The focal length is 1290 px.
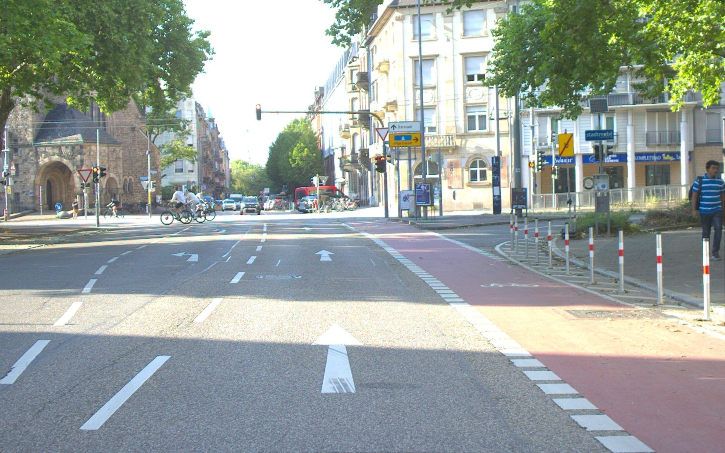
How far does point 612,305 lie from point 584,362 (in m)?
5.46

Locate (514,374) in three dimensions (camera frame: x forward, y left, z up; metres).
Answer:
(10.53, -1.25, -1.24)

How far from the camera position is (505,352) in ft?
39.6

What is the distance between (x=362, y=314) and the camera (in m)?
15.4

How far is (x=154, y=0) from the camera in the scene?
51667 mm

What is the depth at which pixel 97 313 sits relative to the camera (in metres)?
15.6

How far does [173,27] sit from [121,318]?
49382 millimetres

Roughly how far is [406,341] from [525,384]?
9.92ft

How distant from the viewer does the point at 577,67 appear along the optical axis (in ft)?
96.3

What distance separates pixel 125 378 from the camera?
399 inches

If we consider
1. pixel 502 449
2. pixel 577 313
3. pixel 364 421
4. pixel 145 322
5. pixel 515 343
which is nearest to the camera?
pixel 502 449

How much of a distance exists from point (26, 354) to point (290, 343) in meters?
2.51

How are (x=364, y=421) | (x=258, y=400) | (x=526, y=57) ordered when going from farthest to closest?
1. (x=526, y=57)
2. (x=258, y=400)
3. (x=364, y=421)

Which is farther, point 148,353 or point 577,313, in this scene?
point 577,313

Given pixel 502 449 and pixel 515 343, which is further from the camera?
pixel 515 343

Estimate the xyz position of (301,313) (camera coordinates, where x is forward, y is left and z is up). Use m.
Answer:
(15.46, 0.71, -1.09)

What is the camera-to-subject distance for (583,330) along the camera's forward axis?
13.8 meters

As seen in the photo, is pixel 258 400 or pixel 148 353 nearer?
pixel 258 400

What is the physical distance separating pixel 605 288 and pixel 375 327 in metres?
6.67

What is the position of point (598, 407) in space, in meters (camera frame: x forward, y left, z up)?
(9.14, -1.69, -1.30)

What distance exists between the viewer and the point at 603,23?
27.6 m

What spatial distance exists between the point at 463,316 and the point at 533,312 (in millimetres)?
952

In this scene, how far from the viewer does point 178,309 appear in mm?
16031
